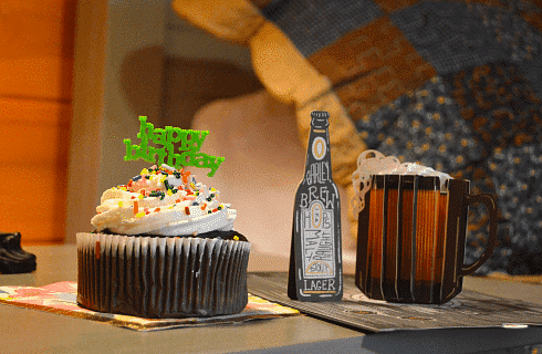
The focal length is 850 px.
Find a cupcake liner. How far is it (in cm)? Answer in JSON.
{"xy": [162, 276], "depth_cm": 33.0}
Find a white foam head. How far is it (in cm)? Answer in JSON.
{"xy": [384, 168], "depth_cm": 40.0}
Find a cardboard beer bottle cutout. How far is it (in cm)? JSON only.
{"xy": [316, 224], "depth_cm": 38.0}
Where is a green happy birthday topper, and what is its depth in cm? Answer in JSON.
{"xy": [168, 147], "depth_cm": 36.0}
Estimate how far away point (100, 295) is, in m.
0.333
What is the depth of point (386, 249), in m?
0.384
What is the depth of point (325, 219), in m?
0.382
